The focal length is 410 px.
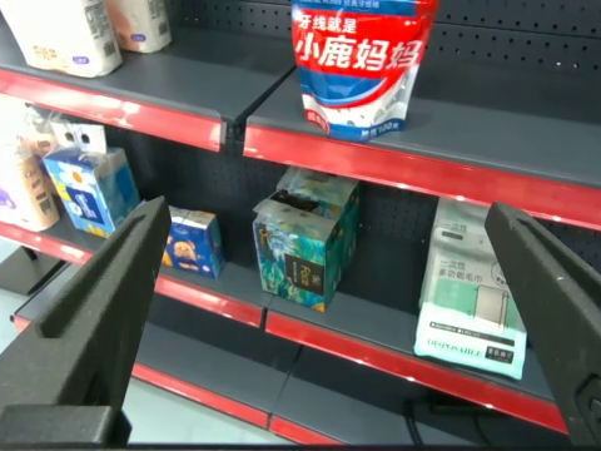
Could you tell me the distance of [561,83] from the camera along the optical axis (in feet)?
1.96

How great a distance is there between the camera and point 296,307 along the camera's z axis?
76.5cm

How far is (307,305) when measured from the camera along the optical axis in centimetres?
76.3

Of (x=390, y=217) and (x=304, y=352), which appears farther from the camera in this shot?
(x=304, y=352)

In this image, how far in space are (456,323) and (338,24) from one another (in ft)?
1.67

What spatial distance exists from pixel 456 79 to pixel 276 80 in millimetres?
265

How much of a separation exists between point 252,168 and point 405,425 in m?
0.69

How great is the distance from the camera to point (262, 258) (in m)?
0.73

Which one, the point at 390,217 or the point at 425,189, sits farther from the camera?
the point at 390,217

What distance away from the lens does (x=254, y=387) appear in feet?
3.26

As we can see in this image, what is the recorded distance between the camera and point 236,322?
112.7cm

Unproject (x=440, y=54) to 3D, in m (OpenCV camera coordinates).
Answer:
(0.227, -0.278, 0.671)

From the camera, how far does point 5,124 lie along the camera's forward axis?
31.68 inches

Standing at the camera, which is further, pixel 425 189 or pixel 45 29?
pixel 45 29

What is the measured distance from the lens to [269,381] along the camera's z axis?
100.7 cm

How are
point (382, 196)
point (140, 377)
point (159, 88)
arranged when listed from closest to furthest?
point (159, 88) < point (382, 196) < point (140, 377)

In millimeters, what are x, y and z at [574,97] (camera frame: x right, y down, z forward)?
(377, -177, 566)

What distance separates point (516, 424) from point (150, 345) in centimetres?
92.2

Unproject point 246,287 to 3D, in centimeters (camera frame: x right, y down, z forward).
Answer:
(-10.5, 12.1, 79.7)

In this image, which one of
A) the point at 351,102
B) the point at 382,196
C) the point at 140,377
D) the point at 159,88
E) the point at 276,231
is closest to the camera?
the point at 351,102

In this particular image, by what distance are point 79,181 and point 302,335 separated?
515 millimetres

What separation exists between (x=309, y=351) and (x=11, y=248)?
1.11 metres

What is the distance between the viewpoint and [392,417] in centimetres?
96.5
